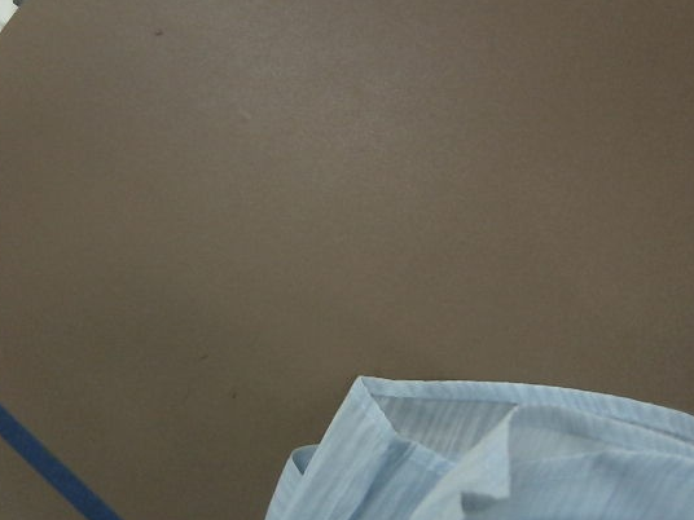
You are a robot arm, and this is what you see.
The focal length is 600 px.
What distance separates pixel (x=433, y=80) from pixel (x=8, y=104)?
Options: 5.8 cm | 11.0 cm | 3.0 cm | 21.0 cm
21.0 cm
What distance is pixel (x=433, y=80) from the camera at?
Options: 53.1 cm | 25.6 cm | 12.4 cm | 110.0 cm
25.6 cm
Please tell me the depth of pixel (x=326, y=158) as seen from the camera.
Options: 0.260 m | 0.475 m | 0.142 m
0.260 m
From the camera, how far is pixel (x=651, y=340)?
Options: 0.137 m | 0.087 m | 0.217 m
0.217 m
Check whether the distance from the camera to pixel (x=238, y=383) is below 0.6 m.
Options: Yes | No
Yes
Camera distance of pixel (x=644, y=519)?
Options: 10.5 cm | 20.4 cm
20.4 cm
